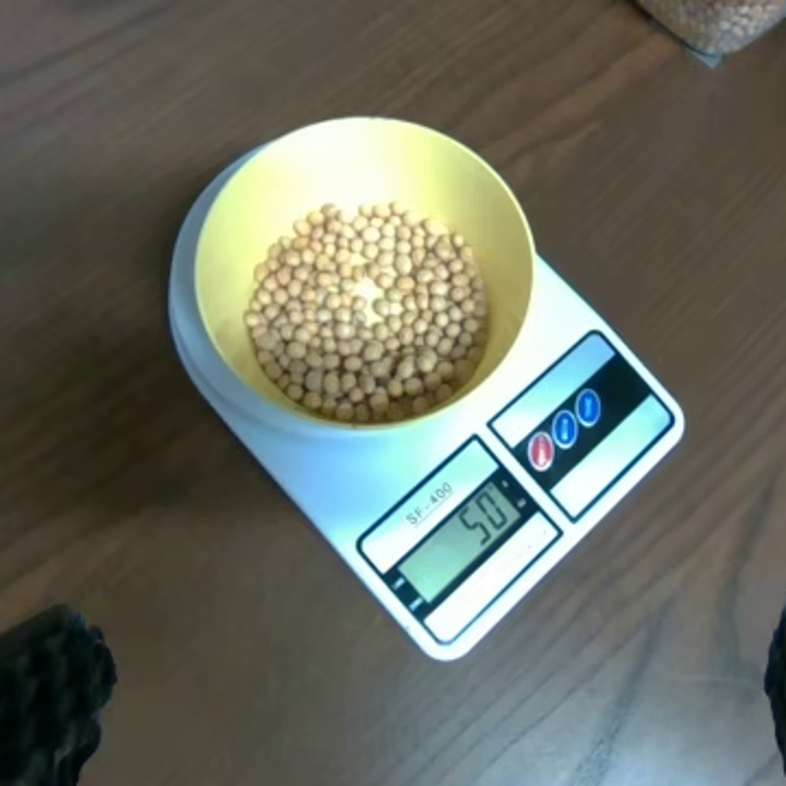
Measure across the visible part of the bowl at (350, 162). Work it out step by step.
Real size ≈ 11.9 cm
Edge pixels: (199, 234), (527, 311)
Size in pixels = √((527 − 199)² + (311 − 234)²) = 337 px
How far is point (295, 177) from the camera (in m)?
0.276
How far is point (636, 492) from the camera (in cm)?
31.8
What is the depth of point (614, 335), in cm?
31.7
